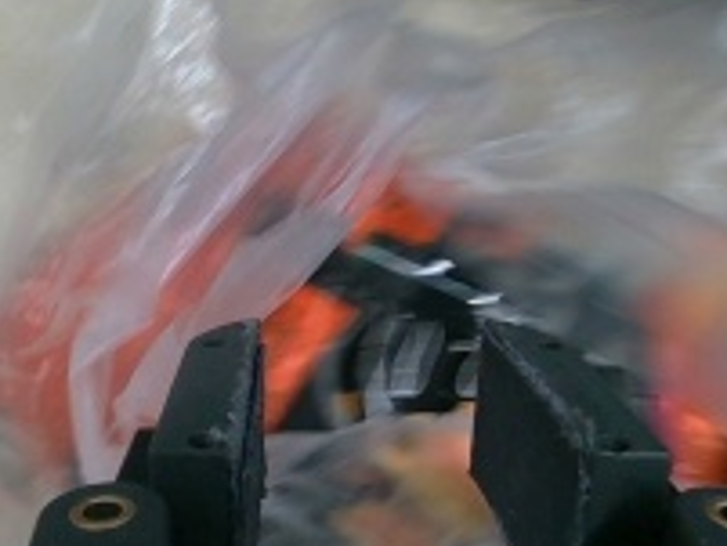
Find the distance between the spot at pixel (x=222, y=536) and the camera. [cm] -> 7.4 centimeters
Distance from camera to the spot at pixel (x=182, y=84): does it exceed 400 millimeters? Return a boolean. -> False
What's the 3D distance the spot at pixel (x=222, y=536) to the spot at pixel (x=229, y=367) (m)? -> 0.024 meters
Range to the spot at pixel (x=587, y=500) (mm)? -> 76 millimeters
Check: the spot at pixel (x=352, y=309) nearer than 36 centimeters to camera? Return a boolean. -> True
